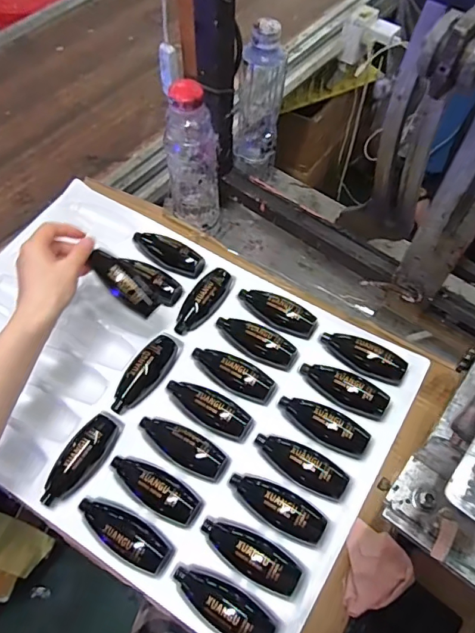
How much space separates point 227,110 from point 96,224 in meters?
0.24

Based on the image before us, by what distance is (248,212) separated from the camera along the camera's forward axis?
2.349 feet

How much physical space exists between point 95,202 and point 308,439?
0.45 metres

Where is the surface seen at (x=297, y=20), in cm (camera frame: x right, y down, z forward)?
(14.3, -70.6, 116.1)

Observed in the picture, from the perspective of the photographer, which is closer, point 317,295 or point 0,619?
point 317,295

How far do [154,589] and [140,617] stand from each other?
0.955 ft

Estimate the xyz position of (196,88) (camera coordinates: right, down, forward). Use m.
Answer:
(-0.045, -0.255, 0.540)

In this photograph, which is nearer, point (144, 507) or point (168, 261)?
point (144, 507)

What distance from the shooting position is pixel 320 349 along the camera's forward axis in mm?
555

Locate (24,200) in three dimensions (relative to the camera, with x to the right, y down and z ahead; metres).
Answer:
(-0.357, -0.193, 0.793)

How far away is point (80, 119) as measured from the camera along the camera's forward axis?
901 millimetres

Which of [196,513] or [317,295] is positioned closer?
[196,513]

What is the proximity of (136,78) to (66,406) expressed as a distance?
2.451ft

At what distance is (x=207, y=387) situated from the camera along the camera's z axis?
0.53 metres

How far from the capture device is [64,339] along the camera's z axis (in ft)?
1.82

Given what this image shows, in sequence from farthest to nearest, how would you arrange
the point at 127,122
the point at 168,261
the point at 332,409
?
1. the point at 127,122
2. the point at 168,261
3. the point at 332,409

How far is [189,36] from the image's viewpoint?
539 millimetres

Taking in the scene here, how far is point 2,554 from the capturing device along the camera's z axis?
3.241 ft

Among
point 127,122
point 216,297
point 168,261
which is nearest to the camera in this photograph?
point 216,297

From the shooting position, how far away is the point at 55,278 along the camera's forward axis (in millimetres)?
447

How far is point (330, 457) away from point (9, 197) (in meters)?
0.67

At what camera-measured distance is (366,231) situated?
0.64 m

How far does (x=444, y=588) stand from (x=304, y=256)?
0.43m
